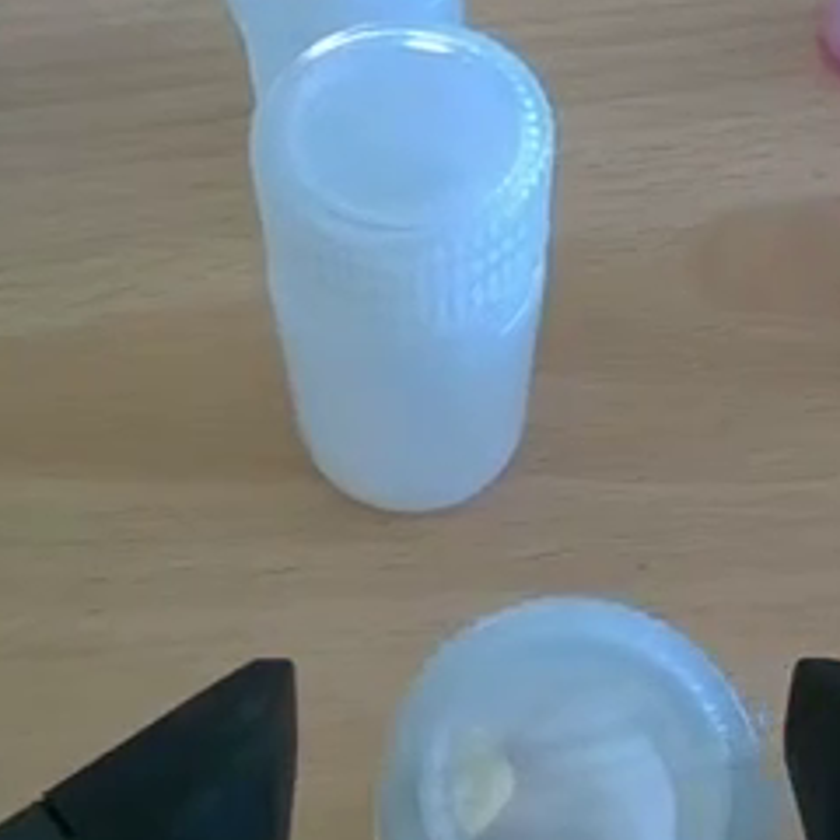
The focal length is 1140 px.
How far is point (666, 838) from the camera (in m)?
0.10
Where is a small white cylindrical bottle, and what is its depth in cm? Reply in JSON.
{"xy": [404, 124], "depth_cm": 11.5}
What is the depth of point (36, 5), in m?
0.20
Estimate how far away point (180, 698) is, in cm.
15.3
